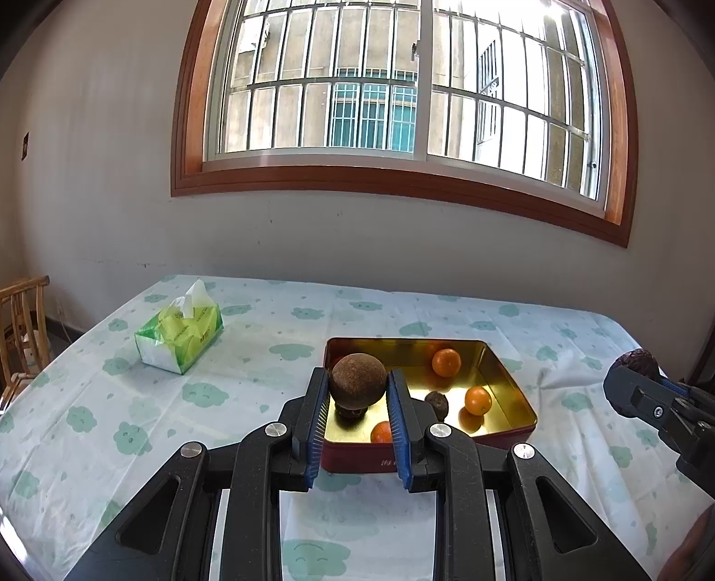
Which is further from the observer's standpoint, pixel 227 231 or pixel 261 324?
pixel 227 231

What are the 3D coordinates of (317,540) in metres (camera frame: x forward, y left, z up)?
(0.164, 0.034, -0.208)

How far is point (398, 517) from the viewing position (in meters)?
0.190

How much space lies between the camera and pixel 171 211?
2.499ft

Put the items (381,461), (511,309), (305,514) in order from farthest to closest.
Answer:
(511,309)
(381,461)
(305,514)

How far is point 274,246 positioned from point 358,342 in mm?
503

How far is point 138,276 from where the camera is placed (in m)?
0.867

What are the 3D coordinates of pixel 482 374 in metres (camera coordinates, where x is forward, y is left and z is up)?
(0.386, -0.191, -0.127)

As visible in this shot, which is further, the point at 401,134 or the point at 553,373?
the point at 401,134

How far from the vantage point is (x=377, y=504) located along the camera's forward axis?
20.2 cm

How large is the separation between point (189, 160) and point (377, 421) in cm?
89.8

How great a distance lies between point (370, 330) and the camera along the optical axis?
49.8 centimetres

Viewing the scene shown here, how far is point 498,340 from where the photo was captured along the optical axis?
484mm

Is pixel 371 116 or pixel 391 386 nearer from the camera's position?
pixel 391 386

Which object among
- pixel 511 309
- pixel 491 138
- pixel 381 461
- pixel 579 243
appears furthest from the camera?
pixel 491 138

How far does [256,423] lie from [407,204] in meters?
0.613

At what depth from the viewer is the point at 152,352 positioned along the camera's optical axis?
32.7 centimetres

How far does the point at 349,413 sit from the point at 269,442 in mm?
245

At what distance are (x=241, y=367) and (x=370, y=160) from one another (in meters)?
0.631

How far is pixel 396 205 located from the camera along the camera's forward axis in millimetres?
704

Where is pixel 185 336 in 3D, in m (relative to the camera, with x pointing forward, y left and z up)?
(0.345, 0.247, -0.064)

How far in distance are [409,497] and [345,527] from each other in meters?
0.068

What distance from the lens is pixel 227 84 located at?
74.1 centimetres
